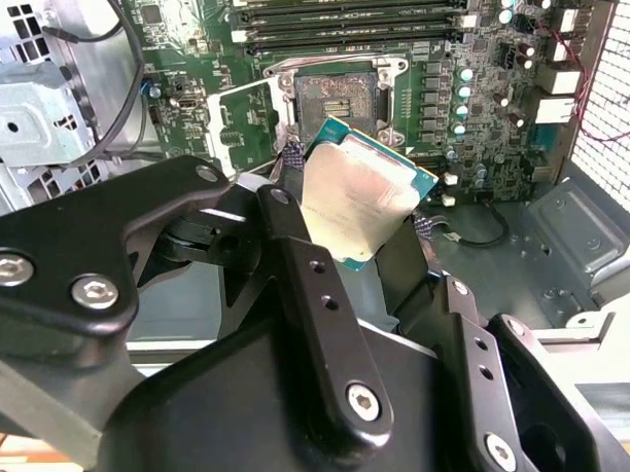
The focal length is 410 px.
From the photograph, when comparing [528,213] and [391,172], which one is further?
[528,213]

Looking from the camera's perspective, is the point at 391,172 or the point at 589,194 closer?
the point at 391,172

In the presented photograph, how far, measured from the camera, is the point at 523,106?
0.297 meters

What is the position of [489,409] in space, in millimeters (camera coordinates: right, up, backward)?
(32, -32, -74)

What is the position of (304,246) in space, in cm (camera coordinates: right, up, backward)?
(-0.2, -0.2, -9.1)

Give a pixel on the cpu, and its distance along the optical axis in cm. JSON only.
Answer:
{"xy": [366, 195], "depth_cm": 14.7}

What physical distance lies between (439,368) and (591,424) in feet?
0.109

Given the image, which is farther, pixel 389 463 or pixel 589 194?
pixel 589 194

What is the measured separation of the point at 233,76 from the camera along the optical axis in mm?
294

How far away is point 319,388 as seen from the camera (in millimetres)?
62

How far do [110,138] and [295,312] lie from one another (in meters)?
0.238

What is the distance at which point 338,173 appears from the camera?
0.143 metres

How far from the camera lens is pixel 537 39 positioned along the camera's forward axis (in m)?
0.269

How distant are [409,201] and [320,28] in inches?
7.08

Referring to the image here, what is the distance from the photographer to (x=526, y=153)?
31.8 cm

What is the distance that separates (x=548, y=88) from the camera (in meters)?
0.271

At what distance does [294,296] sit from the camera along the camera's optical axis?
77 millimetres

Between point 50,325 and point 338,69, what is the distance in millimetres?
270
